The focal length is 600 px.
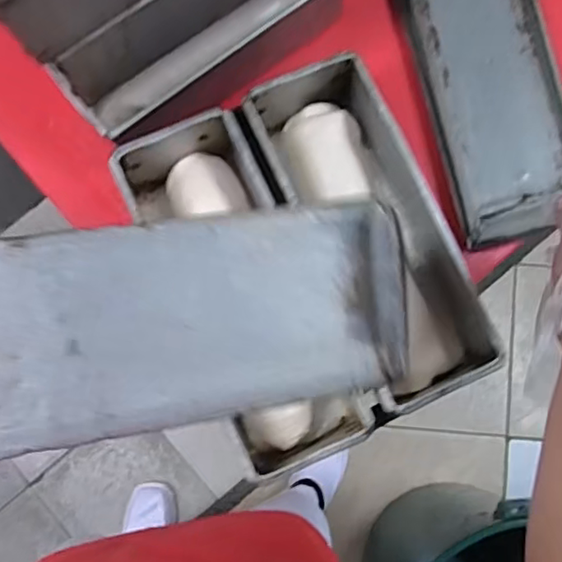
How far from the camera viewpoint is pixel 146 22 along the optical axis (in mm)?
559

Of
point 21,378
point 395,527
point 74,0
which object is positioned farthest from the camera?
point 395,527

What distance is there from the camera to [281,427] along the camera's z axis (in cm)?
59.7

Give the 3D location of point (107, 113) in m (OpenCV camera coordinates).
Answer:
(-0.186, -0.177, 0.674)

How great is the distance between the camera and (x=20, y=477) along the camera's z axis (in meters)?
1.31

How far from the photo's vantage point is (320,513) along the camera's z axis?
1208 millimetres

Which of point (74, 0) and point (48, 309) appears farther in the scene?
point (74, 0)

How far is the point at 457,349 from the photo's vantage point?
0.67 meters

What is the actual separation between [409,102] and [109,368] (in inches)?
19.71

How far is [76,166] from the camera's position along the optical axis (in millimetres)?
722

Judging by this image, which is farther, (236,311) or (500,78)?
(500,78)

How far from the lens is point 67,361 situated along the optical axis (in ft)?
1.22

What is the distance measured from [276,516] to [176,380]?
394 millimetres

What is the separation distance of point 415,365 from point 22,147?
20.06 inches

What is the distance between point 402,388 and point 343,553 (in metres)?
0.82

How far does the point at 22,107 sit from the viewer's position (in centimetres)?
70.5

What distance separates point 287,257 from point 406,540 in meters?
0.91

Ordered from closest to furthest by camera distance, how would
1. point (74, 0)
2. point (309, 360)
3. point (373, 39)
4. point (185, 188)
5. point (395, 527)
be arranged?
point (309, 360) < point (74, 0) < point (185, 188) < point (373, 39) < point (395, 527)

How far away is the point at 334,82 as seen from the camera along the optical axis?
26.77 inches

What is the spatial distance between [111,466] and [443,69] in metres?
1.06

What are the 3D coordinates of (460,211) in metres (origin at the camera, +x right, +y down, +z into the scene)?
(0.202, -0.076, 0.679)

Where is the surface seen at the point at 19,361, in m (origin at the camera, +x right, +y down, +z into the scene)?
(-0.158, 0.050, 0.365)
